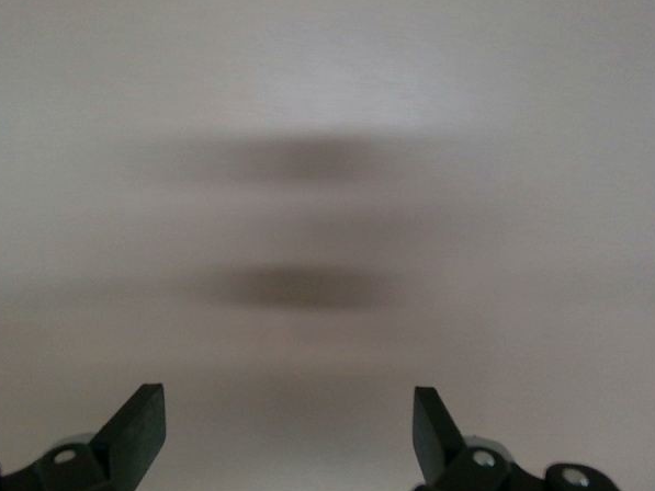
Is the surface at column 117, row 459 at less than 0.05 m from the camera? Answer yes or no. No.
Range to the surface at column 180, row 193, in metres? 0.296 m.
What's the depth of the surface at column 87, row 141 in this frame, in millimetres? 288 mm.
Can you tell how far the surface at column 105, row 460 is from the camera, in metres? 0.112 m.
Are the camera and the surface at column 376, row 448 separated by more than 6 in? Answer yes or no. Yes.
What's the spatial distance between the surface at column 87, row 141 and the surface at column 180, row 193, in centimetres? 7.2 cm.
